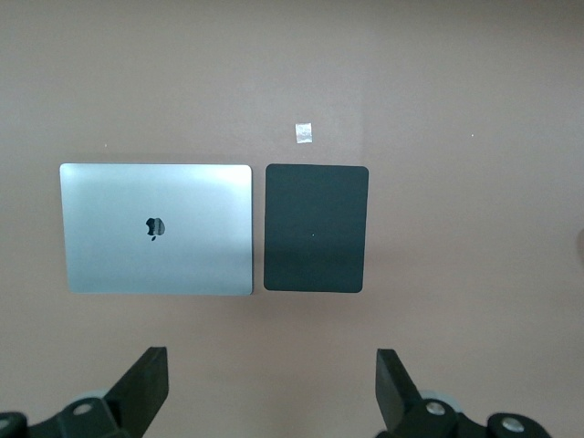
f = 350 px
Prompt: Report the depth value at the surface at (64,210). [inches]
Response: About 22.3 in from the camera.

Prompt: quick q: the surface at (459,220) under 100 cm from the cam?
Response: Yes.

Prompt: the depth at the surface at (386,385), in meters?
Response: I'd say 0.132 m.

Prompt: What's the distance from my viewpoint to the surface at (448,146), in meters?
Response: Maybe 0.557 m.

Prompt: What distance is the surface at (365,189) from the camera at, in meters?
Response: Maybe 0.565 m.

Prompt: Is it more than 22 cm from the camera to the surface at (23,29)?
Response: Yes.

